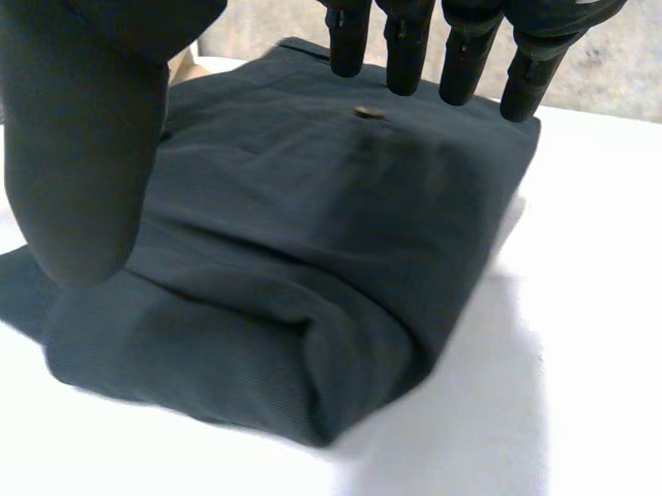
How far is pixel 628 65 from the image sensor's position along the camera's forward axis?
0.536 meters

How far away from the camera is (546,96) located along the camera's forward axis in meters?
0.601

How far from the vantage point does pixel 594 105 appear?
573 mm

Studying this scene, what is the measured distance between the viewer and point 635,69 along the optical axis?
1.750 ft

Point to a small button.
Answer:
[369, 113]
